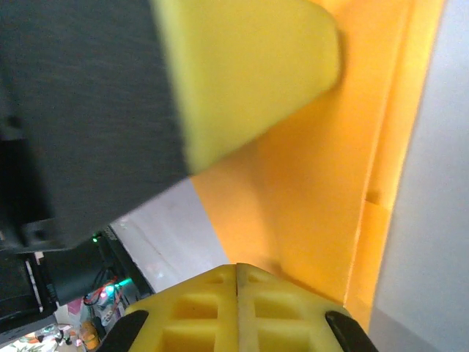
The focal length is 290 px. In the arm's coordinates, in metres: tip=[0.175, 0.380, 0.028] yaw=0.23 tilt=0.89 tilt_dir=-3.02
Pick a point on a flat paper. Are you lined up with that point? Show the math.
Flat paper: at (330, 183)
Spot straight below the gripper: (272, 259)
Gap right in the picture ≈ 0.019 m
Gap up in the picture ≈ 0.036 m
Picture right, in the arm's axes = (cos(yaw), sin(yaw)) = (cos(0.23), sin(0.23)) = (0.974, 0.228)
Picture up, in the arm's axes = (-sin(yaw), cos(yaw)) = (-0.228, 0.974)
Move = gap right × picture right + gap up × picture up = 0.019 × (0.974, 0.228) + 0.036 × (-0.228, 0.974) = (0.010, 0.039) m
Target = tip + move = (0.175, 0.380) + (0.010, 0.039) = (0.185, 0.419) m
Length of the move = √(0.010² + 0.039²) = 0.040 m
Lined up (within 0.02 m)? 0.040 ≥ 0.02, so no
